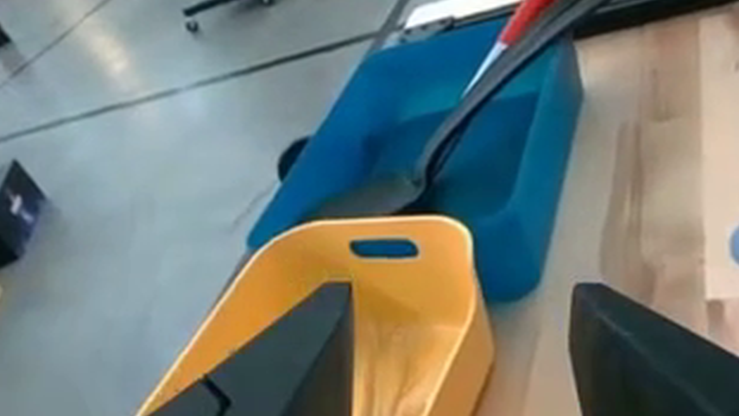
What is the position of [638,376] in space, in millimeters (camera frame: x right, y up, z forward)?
(29, -18, 83)

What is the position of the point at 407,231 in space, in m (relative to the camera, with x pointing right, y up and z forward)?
(0.021, -0.013, 0.420)

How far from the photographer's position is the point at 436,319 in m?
0.450

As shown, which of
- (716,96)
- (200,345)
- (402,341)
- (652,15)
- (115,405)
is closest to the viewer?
(200,345)

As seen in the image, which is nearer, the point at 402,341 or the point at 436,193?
the point at 402,341

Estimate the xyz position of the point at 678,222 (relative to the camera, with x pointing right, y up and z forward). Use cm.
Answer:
(17.9, -0.8, 44.1)

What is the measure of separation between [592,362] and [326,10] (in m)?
3.799

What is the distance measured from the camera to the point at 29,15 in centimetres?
613.2

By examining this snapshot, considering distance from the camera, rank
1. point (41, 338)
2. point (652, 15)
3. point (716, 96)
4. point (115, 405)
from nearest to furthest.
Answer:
point (716, 96)
point (652, 15)
point (115, 405)
point (41, 338)

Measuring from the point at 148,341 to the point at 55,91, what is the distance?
3.003 metres

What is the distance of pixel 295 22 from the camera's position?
3.822m

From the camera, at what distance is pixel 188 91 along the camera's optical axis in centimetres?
372.2

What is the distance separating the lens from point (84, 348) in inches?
92.78

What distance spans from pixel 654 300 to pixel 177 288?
2115 millimetres

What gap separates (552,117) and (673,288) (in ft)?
0.504

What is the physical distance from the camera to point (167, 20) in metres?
4.939

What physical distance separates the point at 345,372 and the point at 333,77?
307.0 cm

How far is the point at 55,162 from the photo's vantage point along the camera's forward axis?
374.4 cm

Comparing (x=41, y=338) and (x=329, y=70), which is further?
(x=329, y=70)

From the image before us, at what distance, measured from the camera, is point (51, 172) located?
3659 millimetres

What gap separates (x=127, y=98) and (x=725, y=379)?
13.695ft

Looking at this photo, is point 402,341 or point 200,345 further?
point 402,341

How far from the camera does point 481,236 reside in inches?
16.81
